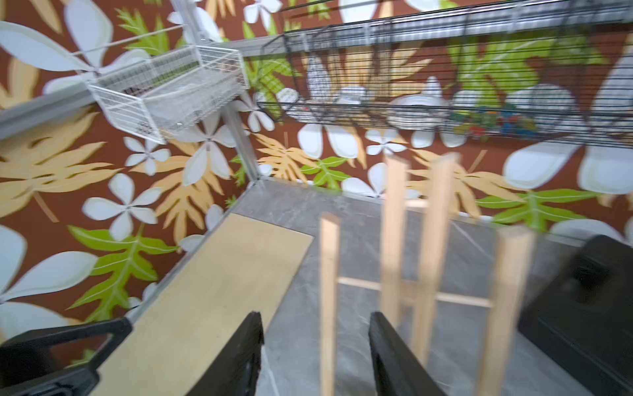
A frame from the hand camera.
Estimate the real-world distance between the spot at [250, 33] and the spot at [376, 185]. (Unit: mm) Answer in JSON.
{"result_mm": 487}
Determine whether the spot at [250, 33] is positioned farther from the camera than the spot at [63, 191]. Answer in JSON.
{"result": true}
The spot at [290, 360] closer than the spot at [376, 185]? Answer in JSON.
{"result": true}
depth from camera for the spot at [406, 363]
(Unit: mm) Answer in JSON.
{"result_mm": 65}
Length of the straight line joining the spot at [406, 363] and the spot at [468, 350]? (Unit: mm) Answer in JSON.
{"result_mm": 428}
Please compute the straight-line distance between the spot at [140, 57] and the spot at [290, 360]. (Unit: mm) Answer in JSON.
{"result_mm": 670}
